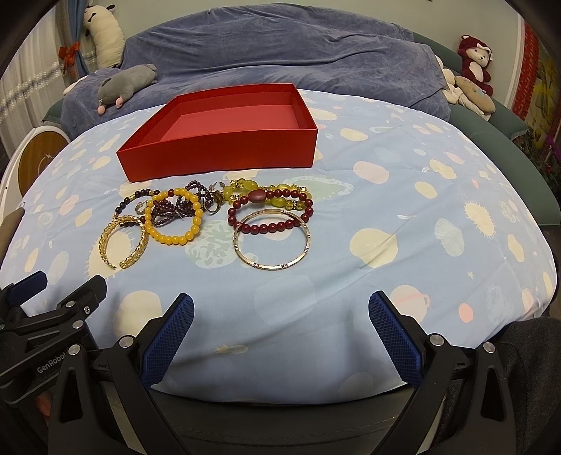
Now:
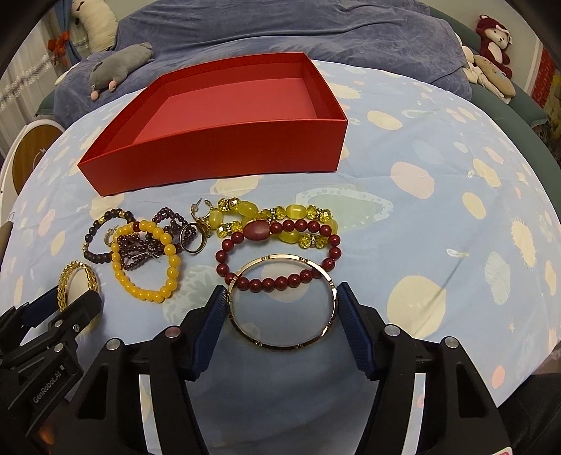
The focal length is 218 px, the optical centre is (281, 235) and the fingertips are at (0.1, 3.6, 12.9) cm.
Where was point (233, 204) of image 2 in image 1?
[240, 182]
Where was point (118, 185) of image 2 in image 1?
[146, 173]
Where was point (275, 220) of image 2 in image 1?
[269, 189]
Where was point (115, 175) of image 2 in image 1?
[145, 165]
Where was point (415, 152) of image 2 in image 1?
[375, 155]
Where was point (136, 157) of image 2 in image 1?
[163, 152]
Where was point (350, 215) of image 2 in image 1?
[321, 192]
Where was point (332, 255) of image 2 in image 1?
[307, 212]
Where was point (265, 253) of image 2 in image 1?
[261, 209]
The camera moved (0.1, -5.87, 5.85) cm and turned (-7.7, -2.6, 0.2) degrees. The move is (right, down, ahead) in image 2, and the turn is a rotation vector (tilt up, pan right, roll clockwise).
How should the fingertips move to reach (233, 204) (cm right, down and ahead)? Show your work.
In image 1: (240, 182)
Lens distortion: small
Corrected for the turn = (240, 182) rotated by (7.7, 2.6, -0.2) degrees = (248, 150)
Parallax in y = 150 - 204 = -54 px
Pixels from centre = 150 - 235 = -85 px
Depth = (focal length × move down - pixels from centre × move ahead) / parallax = (218 × (-5.87) - (-85) × 5.85) / (-54) = (-1279.66 - (-497.25)) / (-54) = -782.41 / (-54) = 14.5 cm
Right of the camera = (x - centre x) × depth / focal length = (233 - 281) × 14.5 / 218 = -3.2 cm
Down from the camera = (y - centre y) × depth / focal length = (204 - 235) × 14.5 / 218 = -2.1 cm
From the fingertips = (right, down, depth) - fingertips = (-3.2, -2.1, 14.5) - (0.1, 3.6, 12.9) = (-3.3, -5.7, 1.6) cm
Between the fingers? no
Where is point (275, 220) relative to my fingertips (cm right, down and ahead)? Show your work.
In image 1: (269, 189)
Lens distortion: small
Corrected for the turn = (269, 189) rotated by (7.7, 2.6, -0.2) degrees = (278, 157)
Parallax in y = 157 - 220 = -63 px
Pixels from centre = 157 - 235 = -78 px
Depth = (focal length × move down - pixels from centre × move ahead) / parallax = (218 × (-5.87) - (-78) × 5.85) / (-63) = (-1279.66 - (-456.3)) / (-63) = -823.36 / (-63) = 13.1 cm
Right of the camera = (x - centre x) × depth / focal length = (275 - 281) × 13.1 / 218 = -0.4 cm
Down from the camera = (y - centre y) × depth / focal length = (220 - 235) × 13.1 / 218 = -0.9 cm
From the fingertips = (right, down, depth) - fingertips = (-0.4, -0.9, 13.1) - (0.1, 3.6, 12.9) = (-0.5, -4.5, 0.2) cm
Between the fingers? no
